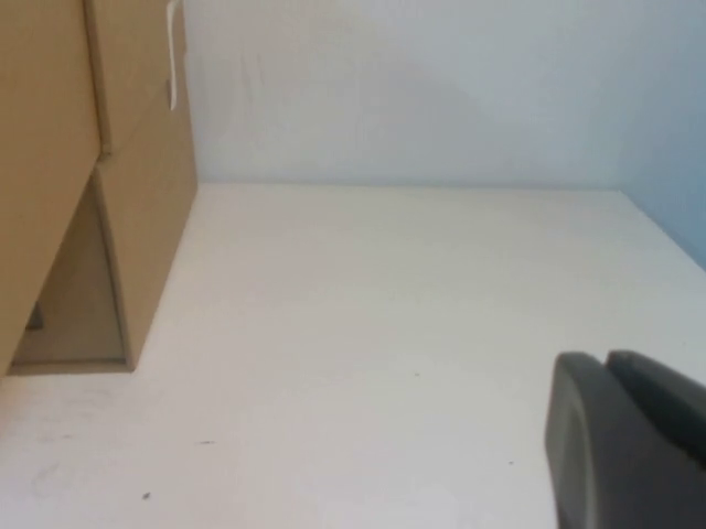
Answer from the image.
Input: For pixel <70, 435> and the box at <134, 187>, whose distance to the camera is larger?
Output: box at <134, 187>
